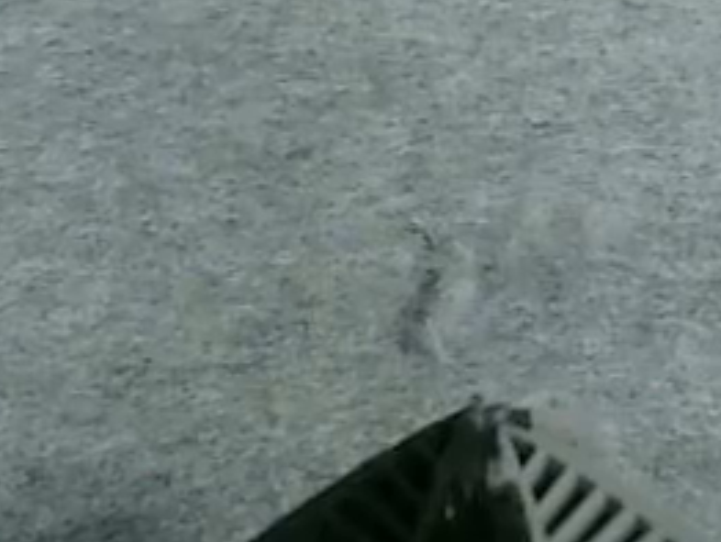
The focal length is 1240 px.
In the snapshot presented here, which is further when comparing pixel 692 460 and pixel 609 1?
pixel 609 1

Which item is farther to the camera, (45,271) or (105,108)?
(105,108)

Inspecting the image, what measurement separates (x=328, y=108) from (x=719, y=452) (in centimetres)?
16.4

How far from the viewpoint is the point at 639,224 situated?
0.324m

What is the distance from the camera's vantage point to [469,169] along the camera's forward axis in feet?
1.134

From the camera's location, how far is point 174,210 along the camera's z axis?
33.4 centimetres

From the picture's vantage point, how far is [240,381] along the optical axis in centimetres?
28.5

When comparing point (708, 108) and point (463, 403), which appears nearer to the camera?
point (463, 403)

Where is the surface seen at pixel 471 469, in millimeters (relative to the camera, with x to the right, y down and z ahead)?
(11, 20, 122)

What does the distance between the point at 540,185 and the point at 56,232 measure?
12.6cm

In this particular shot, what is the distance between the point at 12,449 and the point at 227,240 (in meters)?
0.078

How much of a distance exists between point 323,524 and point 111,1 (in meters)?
0.336

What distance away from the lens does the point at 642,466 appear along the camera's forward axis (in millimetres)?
260

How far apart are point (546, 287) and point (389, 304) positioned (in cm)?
3.9

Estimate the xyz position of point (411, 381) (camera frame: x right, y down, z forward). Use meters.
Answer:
(0.011, 0.025, 0.283)

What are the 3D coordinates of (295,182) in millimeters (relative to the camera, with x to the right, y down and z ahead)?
(-17, -24, 342)

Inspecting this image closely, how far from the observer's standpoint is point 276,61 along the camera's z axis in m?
0.391

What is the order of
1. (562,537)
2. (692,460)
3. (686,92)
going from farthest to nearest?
(686,92) > (692,460) > (562,537)

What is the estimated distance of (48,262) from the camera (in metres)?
0.319

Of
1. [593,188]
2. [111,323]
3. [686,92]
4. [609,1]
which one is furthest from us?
[609,1]

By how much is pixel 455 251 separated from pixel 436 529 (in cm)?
20.6

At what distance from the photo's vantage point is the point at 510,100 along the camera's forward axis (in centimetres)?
37.3

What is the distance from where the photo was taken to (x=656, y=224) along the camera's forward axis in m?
0.324
